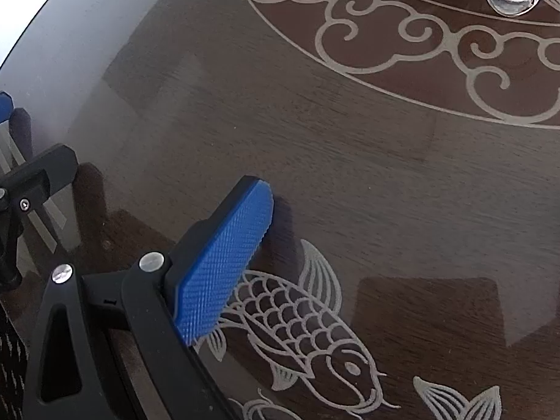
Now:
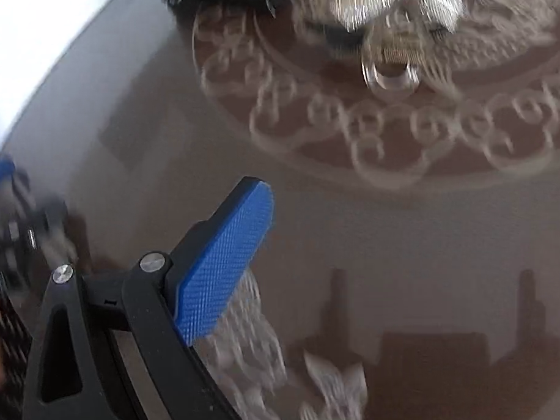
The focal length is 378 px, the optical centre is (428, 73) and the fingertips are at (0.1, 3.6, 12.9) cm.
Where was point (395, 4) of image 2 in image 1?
out of view
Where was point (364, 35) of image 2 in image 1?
out of view
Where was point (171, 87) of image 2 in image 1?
[200, 7]
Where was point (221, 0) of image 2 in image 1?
out of view
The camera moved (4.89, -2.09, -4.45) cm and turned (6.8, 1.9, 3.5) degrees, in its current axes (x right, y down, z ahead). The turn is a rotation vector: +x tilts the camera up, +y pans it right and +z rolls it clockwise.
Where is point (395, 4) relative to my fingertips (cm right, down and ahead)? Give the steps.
Same point in image 1: out of view, so can't triangulate
Depth by eye ≈ 20.0 cm
Right of the camera = (x − centre x) × depth / focal length = (395 − 428) × 20.0 / 378 = -1.7 cm
Down from the camera = (y − centre y) × depth / focal length = (4 − 73) × 20.0 / 378 = -3.7 cm
From the fingertips = (right, down, depth) − fingertips = (-1.7, -3.7, 20.0) − (0.1, 3.6, 12.9) = (-1.8, -7.3, 7.1) cm
If I closed now, would that point be between the fingertips? no
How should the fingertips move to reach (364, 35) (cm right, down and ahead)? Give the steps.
Same point in image 1: out of view, so can't triangulate
Depth by eye ≈ 20.3 cm
Right of the camera = (x − centre x) × depth / focal length = (364 − 428) × 20.3 / 378 = -3.4 cm
Down from the camera = (y − centre y) × depth / focal length = (35 − 73) × 20.3 / 378 = -2.0 cm
From the fingertips = (right, down, depth) − fingertips = (-3.4, -2.0, 20.3) − (0.1, 3.6, 12.9) = (-3.5, -5.6, 7.4) cm
If I closed now, would that point be between the fingertips? no
